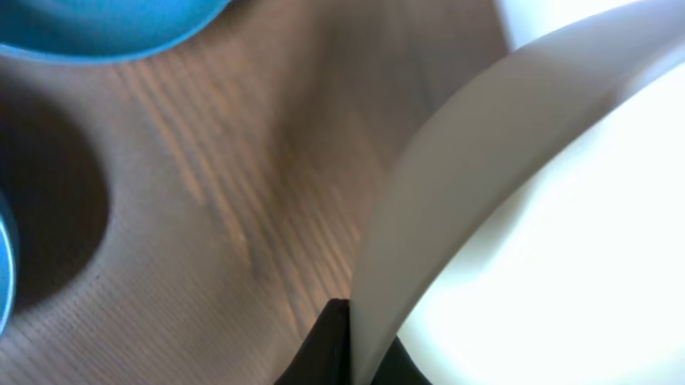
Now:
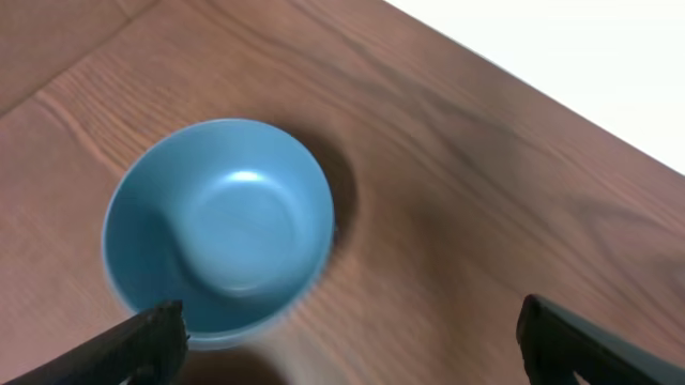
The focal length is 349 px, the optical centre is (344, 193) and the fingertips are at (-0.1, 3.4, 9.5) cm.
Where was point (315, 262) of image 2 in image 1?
[192, 24]
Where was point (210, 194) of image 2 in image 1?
out of view
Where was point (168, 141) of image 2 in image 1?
out of view
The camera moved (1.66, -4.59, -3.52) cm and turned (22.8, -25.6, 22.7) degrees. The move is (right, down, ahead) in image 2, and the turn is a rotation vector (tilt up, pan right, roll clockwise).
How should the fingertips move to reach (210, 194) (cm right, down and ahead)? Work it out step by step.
Same point in image 1: out of view, so can't triangulate
Depth by eye ≈ 31.9 cm
Right of the camera ≈ -12.4 cm
Down from the camera ≈ 0.1 cm
Offset = (right, down, depth) - fingertips = (-12.4, 0.1, 31.9) - (-0.1, 3.4, 9.5) = (-12.3, -3.3, 22.4) cm
Between the fingers? no
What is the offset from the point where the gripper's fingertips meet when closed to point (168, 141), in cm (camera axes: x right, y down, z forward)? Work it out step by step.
Same point in image 1: out of view, so can't triangulate
Depth by eye ≈ 27.6 cm
Right of the camera ≈ -14.1 cm
Down from the camera ≈ -4.1 cm
Offset = (right, down, depth) - fingertips = (-14.1, -4.1, 27.6) - (-0.1, 3.4, 9.5) = (-14.0, -7.5, 18.1) cm
Between the fingers? no
